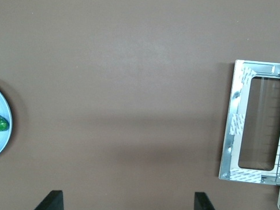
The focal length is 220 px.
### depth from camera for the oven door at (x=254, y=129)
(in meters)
Around 0.55 m.

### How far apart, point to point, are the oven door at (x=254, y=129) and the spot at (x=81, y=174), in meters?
They're about 0.46 m apart.

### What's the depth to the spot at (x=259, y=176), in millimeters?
Estimated at 522 mm.

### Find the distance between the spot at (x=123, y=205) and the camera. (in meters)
Somewhere near 0.59 m.

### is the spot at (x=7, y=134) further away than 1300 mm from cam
no

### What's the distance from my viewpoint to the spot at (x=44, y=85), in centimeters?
Estimated at 57 cm.

